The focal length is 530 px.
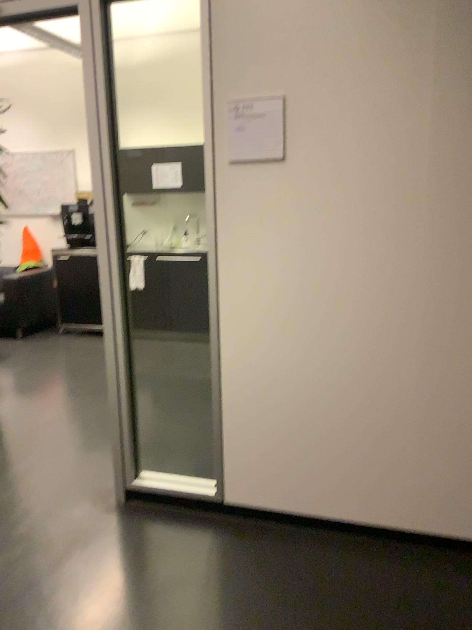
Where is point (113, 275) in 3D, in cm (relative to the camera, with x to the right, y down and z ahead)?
(-51, -16, 216)

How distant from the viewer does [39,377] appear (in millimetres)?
4130

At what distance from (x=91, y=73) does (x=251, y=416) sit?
1.49 m

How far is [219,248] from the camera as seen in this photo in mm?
2028

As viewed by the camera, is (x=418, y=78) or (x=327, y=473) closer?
(x=418, y=78)

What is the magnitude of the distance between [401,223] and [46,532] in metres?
1.88

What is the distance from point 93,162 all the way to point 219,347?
0.89 metres

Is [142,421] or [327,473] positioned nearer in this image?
[327,473]

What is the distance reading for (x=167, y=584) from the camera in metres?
1.90

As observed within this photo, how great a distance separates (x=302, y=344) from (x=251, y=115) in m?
0.87

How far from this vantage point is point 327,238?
1912mm

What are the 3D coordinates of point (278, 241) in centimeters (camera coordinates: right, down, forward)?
(16, -28, 197)

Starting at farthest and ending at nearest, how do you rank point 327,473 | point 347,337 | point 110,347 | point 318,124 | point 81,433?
point 81,433, point 110,347, point 327,473, point 347,337, point 318,124

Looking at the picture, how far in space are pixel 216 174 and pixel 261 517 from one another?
143cm

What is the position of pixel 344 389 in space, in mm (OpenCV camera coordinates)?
(417, 284, 2014)

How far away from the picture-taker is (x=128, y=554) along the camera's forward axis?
2.07 m

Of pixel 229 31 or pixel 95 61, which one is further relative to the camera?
pixel 95 61

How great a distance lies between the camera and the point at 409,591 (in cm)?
185

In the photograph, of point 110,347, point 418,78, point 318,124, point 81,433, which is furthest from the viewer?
point 81,433

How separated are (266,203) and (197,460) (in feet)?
4.92

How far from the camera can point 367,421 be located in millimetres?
2016

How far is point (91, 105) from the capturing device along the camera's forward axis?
6.76ft

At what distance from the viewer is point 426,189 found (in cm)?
177
